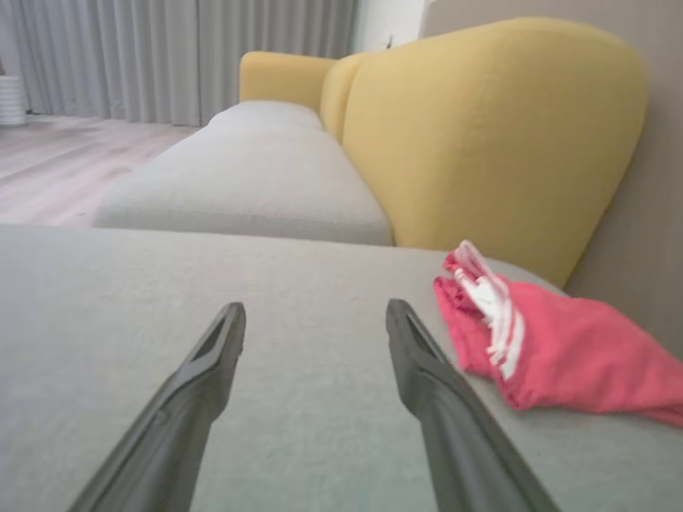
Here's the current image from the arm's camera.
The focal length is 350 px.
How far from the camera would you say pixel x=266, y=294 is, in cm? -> 30.7 centimetres
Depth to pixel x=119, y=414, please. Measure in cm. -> 17.9 centimetres
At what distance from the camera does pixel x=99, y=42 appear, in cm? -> 313.2 centimetres
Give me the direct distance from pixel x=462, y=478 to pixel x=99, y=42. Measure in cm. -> 430.8 centimetres
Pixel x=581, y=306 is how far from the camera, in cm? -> 34.5 centimetres
